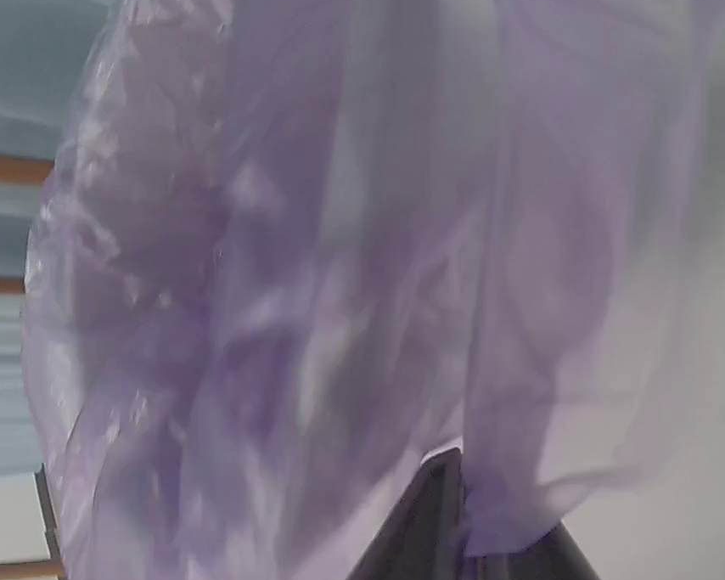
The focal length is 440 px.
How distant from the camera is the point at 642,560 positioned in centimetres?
22.7

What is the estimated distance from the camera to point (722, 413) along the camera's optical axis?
0.19 meters

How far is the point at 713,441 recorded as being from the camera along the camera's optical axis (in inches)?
7.68

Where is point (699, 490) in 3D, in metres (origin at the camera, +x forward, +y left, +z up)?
(0.201, -0.190, -0.128)

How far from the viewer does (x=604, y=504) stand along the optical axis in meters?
0.25

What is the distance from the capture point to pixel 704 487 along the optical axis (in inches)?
7.82

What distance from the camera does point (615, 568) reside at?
0.787 ft

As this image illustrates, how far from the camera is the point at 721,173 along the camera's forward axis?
18.6 cm

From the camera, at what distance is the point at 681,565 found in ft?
0.68

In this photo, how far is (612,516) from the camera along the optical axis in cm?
24.3
